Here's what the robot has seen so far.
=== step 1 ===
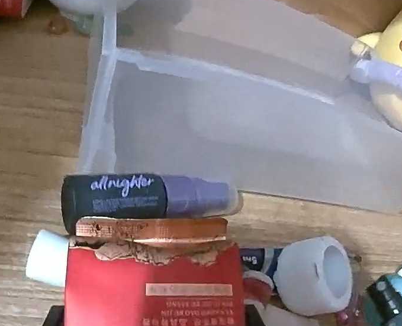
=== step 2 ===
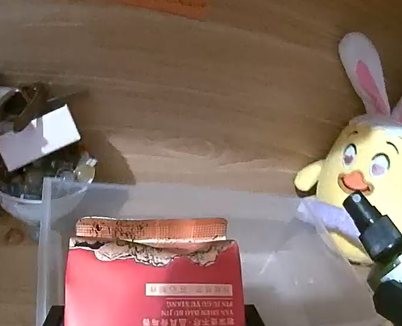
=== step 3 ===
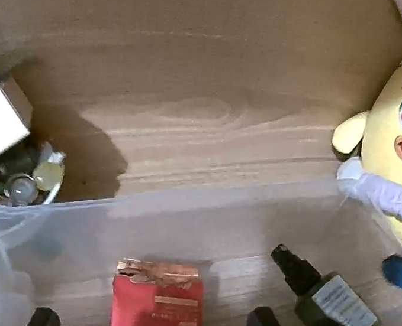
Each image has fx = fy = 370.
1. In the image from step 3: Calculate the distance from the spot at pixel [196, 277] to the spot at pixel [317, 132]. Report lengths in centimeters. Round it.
Around 23 cm.
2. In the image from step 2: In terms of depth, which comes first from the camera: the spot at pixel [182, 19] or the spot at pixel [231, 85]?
The spot at pixel [182, 19].
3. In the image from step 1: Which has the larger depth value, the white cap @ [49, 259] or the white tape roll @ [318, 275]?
Farther: the white tape roll
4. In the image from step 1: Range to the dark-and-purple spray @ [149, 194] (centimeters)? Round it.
About 16 cm.
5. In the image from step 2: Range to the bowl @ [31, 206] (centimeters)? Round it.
The camera is 29 cm from the bowl @ [31, 206].
